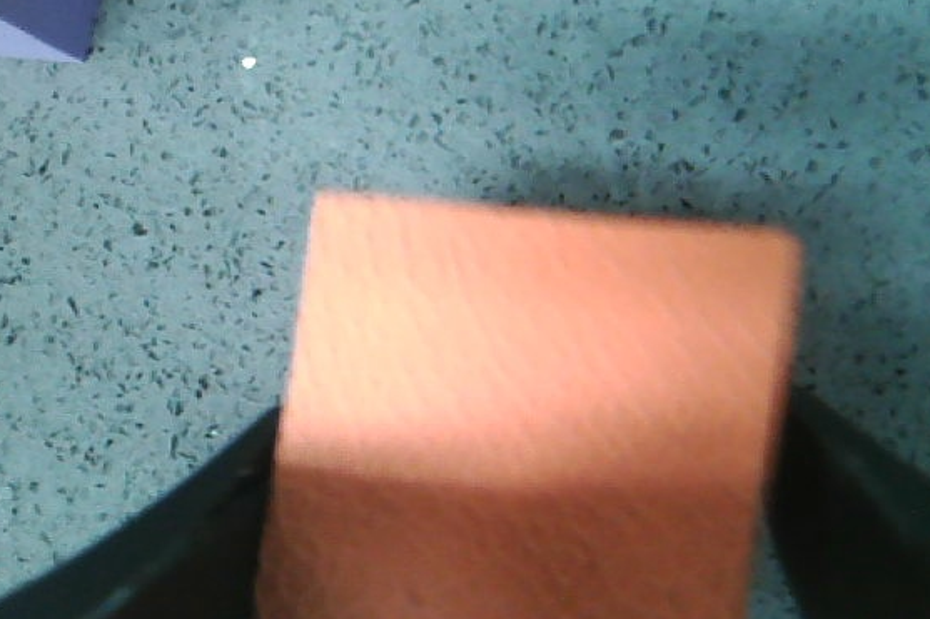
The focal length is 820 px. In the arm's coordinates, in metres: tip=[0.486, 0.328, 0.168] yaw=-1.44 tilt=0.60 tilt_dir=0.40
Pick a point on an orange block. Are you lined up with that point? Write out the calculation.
Orange block: at (533, 409)
Spot straight below the gripper: (540, 456)
Gap right in the picture ≈ 0.004 m
Gap up in the picture ≈ 0.007 m
Picture right, in the arm's axes = (cos(yaw), sin(yaw)) = (cos(-1.44), sin(-1.44)) = (0.130, -0.991)
Picture up, in the arm's axes = (-sin(yaw), cos(yaw)) = (0.991, 0.130)
Move = gap right · picture right + gap up · picture up = 0.004 · (0.130, -0.991) + 0.007 · (0.991, 0.130) = (0.007, -0.003) m
Goal = tip + move = (0.486, 0.328) + (0.007, -0.003) = (0.493, 0.325) m
Length of the move = √(0.007² + (-0.003)²) = 0.008 m
Lined up (within 0.02 m)? 0.008 < 0.02, so yes
